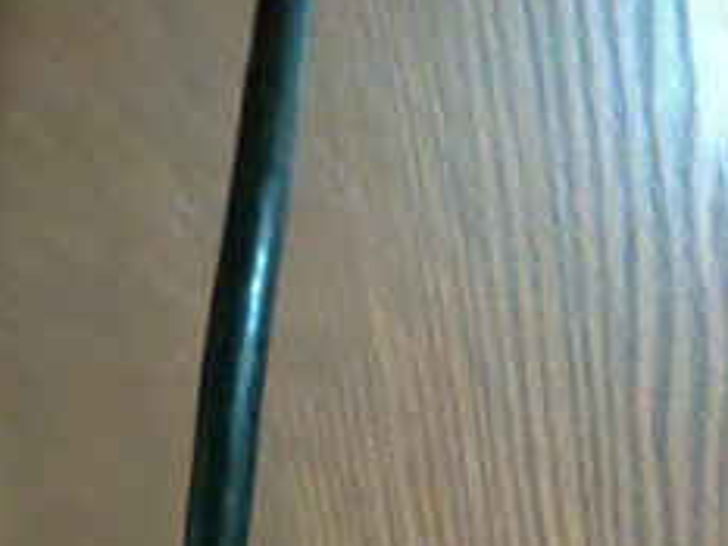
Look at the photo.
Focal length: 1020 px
### Depth of the spot at pixel 85,248 from the viewer?
The camera is 17.2 centimetres from the spot at pixel 85,248.

### From this vantage point, how far off is the spot at pixel 329,207?
The camera is 17.8 centimetres from the spot at pixel 329,207.

### Find the depth of the spot at pixel 32,229.
The depth is 17.1 centimetres.

### Guess how far the spot at pixel 542,379 is from the lens.
18.2 centimetres.

### depth of the spot at pixel 73,385
Estimated at 17.0 centimetres.

### Find the distance between the spot at pixel 442,519 and the spot at pixel 542,379.
Approximately 3.0 centimetres.

